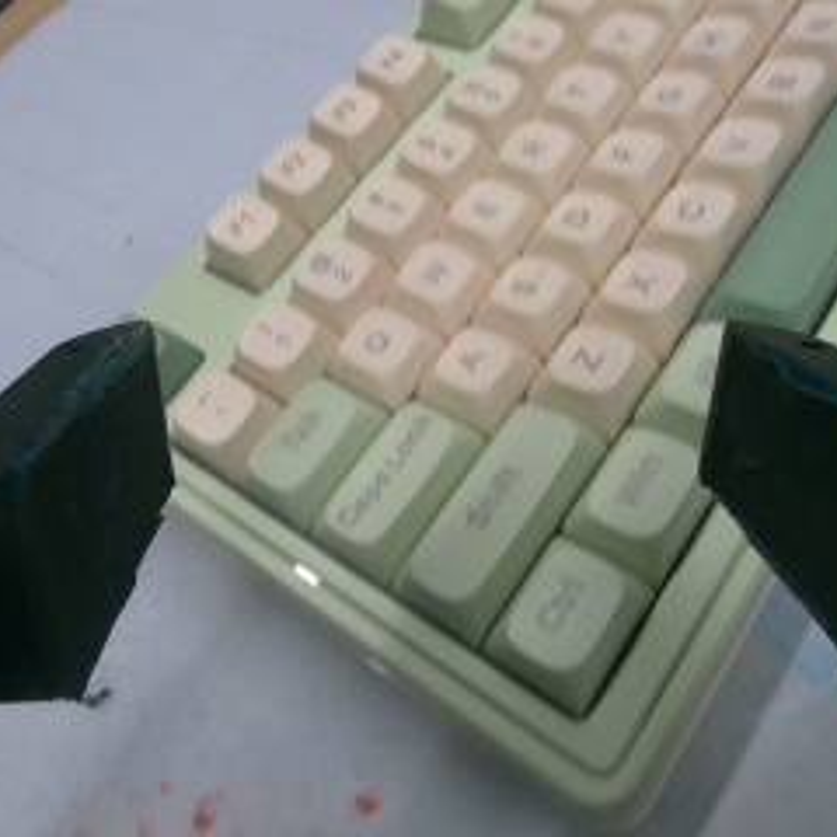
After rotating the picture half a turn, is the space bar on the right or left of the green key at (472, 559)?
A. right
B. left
B
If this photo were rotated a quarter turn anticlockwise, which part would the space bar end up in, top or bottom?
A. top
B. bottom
A
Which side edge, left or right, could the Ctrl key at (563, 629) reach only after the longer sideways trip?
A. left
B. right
A
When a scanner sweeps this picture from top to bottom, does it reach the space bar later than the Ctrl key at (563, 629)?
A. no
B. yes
A
